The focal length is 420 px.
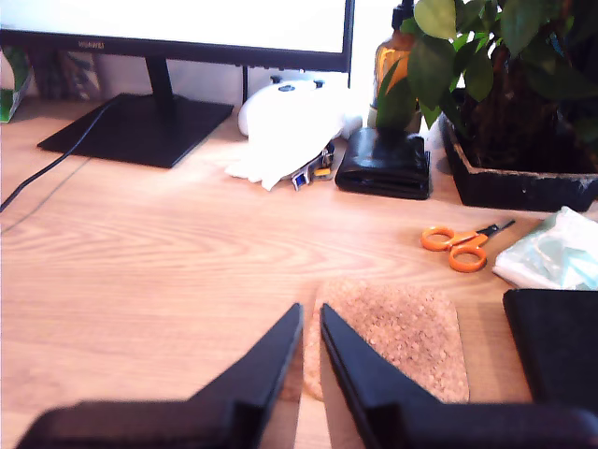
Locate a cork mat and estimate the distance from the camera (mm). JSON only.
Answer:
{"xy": [393, 331], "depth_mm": 290}

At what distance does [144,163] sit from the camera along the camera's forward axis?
482 mm

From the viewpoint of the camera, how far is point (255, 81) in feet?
2.01

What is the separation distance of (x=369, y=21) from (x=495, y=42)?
0.602 ft

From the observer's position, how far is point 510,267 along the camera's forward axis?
32.0 centimetres

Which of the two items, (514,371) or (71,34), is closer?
(514,371)

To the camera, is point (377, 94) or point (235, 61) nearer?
point (235, 61)

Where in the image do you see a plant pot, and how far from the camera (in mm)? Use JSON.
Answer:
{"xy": [523, 177], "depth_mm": 382}

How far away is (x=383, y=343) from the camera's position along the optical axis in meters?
0.28

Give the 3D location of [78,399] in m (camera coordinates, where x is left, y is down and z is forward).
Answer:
(0.135, 0.105, 0.255)

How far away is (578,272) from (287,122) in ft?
1.00

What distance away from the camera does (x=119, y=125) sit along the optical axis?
1.823 ft

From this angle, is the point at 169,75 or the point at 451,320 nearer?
the point at 451,320

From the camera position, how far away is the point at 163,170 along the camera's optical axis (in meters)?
0.47

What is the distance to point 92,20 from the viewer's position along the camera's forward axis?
44.0cm

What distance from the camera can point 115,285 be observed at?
13.05 inches

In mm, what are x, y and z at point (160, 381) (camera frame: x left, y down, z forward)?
(89, 97, 265)

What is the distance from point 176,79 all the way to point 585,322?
1.897 ft

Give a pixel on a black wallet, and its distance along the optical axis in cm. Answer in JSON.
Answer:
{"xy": [385, 164], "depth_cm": 43.3}

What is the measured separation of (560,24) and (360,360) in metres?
0.35
